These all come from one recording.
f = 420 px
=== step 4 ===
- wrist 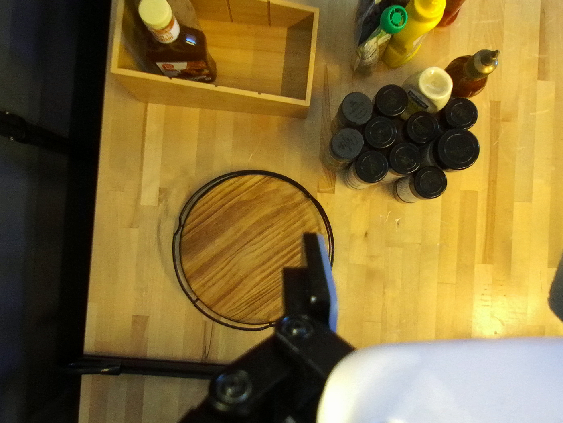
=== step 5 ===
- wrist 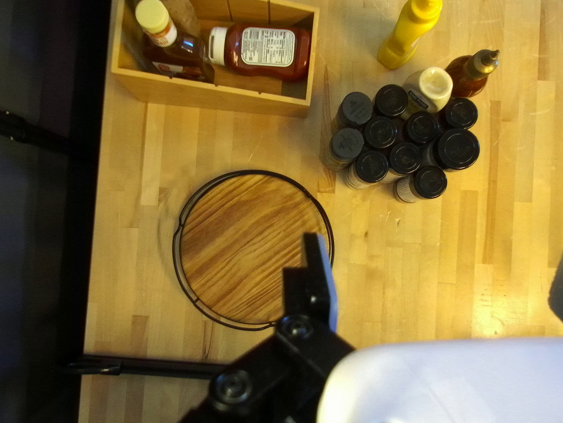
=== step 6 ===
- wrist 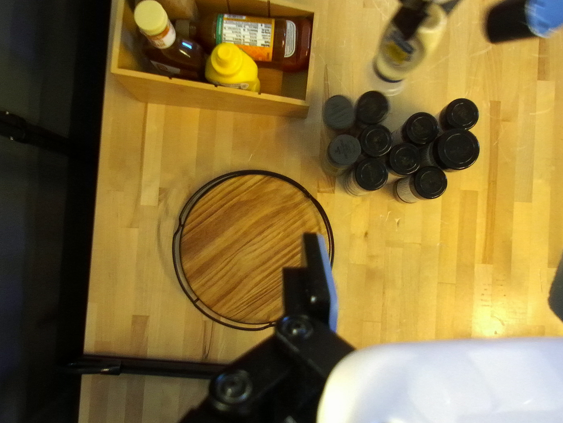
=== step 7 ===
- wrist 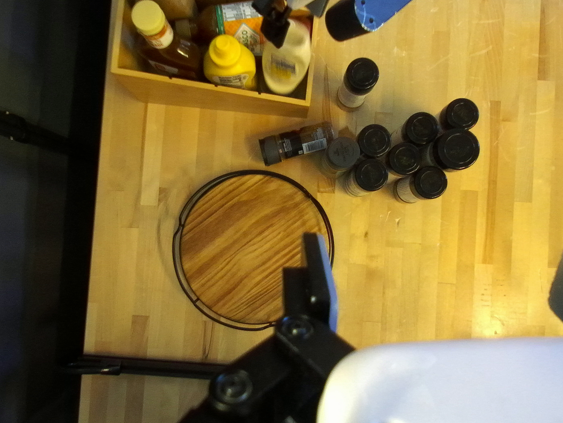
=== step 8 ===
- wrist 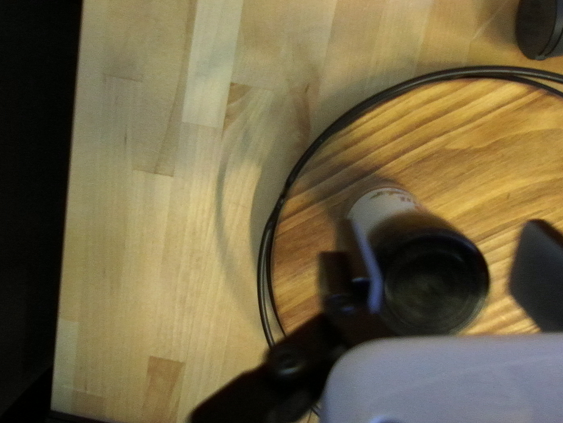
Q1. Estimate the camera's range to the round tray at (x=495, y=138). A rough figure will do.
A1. around 25 centimetres

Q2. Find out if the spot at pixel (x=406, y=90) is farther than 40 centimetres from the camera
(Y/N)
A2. N

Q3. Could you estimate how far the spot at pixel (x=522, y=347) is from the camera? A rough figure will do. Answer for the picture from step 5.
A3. around 8 centimetres

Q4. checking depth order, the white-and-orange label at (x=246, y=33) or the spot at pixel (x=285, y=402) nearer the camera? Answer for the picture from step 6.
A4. the spot at pixel (x=285, y=402)

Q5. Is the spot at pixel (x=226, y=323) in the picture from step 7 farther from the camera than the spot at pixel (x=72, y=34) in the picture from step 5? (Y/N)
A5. N

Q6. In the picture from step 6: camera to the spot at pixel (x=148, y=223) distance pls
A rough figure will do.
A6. around 67 centimetres

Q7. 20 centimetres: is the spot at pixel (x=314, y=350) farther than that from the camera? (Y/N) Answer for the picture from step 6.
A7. N

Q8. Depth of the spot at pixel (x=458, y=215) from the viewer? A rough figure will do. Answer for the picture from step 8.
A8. around 26 centimetres

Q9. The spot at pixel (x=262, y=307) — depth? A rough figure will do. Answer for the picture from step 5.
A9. around 64 centimetres

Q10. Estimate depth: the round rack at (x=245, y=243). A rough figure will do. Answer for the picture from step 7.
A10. around 64 centimetres

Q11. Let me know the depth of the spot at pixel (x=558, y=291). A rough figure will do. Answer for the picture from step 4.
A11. around 15 centimetres

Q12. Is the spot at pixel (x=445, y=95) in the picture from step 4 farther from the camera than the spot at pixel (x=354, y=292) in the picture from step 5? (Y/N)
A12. N

